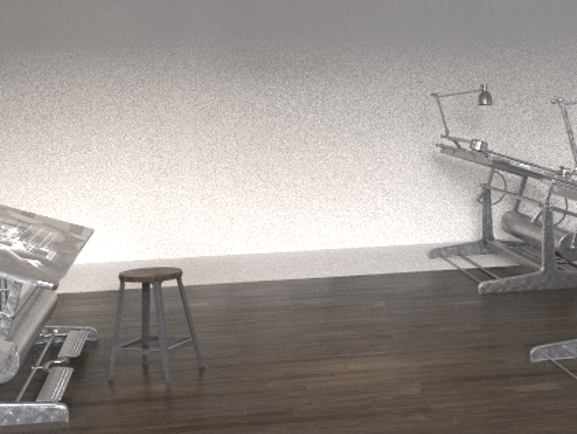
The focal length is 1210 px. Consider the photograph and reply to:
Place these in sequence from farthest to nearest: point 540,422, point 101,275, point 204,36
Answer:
point 204,36 → point 101,275 → point 540,422

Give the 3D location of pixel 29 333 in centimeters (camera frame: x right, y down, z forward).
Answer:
(-121, 55, 586)

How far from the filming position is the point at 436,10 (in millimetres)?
10396

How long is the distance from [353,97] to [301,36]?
2.23ft

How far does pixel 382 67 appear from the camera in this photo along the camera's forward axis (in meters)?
10.4

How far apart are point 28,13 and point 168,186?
1.79 meters

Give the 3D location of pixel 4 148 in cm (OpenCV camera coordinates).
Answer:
(-230, -56, 1024)

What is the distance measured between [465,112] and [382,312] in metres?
3.51

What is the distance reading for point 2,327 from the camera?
5400 millimetres

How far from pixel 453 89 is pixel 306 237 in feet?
5.94

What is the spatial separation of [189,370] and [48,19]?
15.8 ft

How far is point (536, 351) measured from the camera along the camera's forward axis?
600 cm

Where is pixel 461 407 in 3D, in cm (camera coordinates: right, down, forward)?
(75, 83, 524)

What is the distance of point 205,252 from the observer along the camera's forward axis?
10.5m

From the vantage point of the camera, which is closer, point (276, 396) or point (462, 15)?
point (276, 396)

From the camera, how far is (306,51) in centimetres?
1035

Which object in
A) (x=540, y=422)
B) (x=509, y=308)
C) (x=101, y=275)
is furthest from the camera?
(x=101, y=275)

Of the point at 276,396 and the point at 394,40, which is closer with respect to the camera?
the point at 276,396

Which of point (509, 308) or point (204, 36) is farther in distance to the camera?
point (204, 36)

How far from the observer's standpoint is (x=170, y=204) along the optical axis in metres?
10.4

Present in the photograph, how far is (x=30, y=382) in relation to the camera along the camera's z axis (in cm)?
617

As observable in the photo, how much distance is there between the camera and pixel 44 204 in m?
10.3

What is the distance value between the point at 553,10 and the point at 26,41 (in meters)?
4.46
